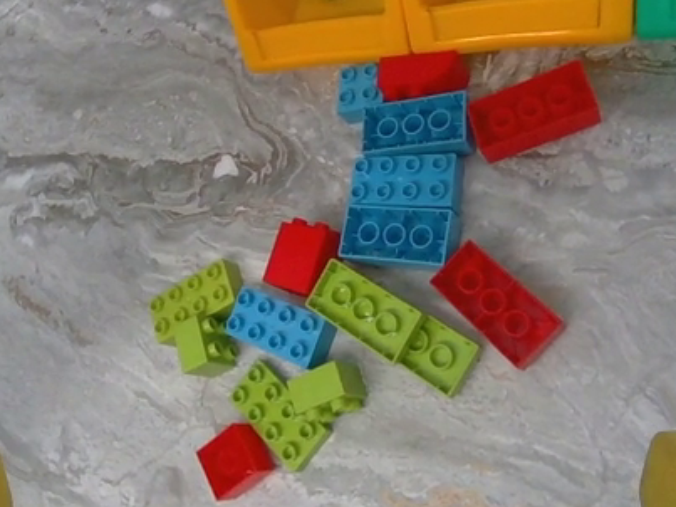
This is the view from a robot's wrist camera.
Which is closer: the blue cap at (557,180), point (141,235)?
no blue cap visible
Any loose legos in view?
yes
